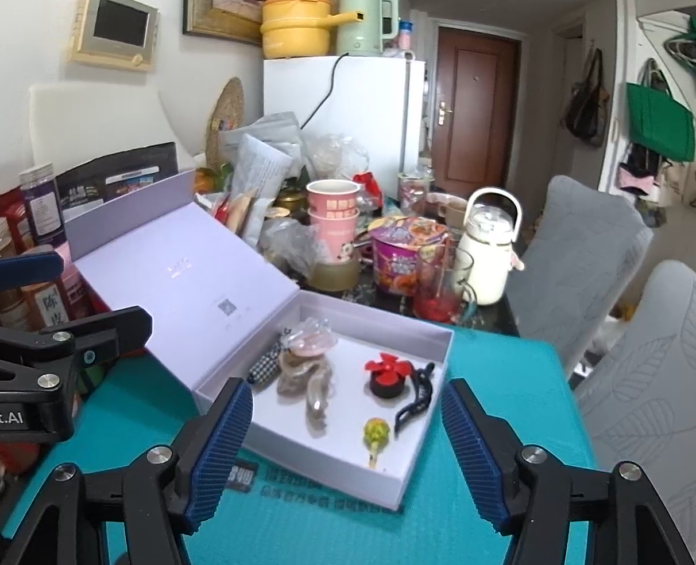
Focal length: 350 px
Question: I'm trying to figure out if point 303,143 or point 428,71 is closer to the camera. Which? Answer in a sentence.
Answer: It's point 303,143.

Question: Distance from camera to point 542,176: does it exceed 600cm? Reply YES or NO.
Answer: NO

Question: How far off is point 615,349 from whoever took this picture, in centimetres? Tell me briefly.
Answer: Looks like 42.9cm.

Question: Compare point 271,374 with point 513,476: which one is closer to the camera? Tell me briefly.
Answer: Point 513,476.

